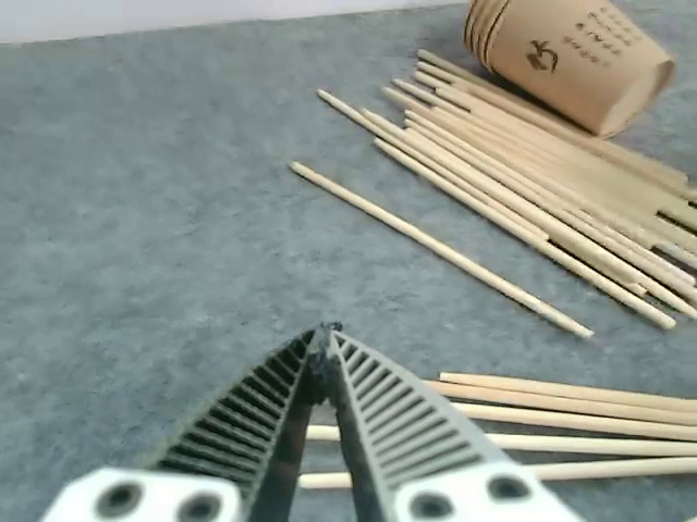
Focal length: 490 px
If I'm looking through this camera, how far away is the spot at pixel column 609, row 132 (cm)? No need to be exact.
About 30 cm
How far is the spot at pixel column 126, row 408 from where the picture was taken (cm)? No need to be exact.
About 23 cm
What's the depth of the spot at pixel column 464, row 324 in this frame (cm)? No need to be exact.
About 24 cm
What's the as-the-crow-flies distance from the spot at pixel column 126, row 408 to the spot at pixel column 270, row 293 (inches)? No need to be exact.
About 3 in
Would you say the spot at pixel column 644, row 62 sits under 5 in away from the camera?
No
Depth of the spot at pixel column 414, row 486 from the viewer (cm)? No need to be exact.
About 8 cm
